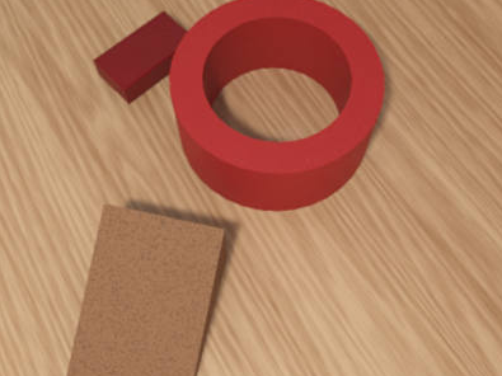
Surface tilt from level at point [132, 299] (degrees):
25
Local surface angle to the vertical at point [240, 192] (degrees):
0
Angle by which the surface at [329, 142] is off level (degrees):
0
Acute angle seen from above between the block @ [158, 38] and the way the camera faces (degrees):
47
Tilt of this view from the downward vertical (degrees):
24
